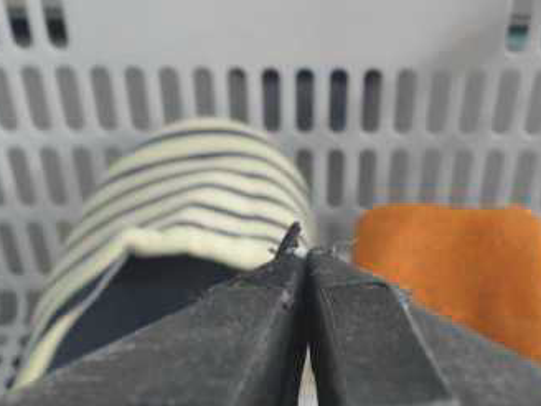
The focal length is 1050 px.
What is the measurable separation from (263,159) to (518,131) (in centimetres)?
13.2

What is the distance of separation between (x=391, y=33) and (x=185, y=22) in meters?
0.093

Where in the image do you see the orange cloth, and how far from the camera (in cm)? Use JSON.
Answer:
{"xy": [467, 271], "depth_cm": 41.8}

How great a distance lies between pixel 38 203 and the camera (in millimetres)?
550

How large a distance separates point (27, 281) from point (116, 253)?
7.42 inches

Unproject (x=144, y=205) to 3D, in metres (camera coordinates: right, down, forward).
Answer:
(-0.052, 0.001, 0.433)

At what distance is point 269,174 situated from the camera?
0.460 meters

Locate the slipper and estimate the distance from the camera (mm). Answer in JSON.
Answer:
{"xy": [175, 212], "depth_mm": 415}

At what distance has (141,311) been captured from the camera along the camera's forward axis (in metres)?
0.402

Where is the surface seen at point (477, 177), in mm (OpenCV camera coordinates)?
(105, -13, 528)

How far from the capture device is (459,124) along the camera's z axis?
0.522 metres

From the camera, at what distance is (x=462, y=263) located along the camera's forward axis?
422mm

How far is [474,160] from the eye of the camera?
0.523 metres

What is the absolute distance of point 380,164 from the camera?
20.63 inches

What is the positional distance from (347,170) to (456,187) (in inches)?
2.37

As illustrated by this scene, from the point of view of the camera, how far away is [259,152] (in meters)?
0.475
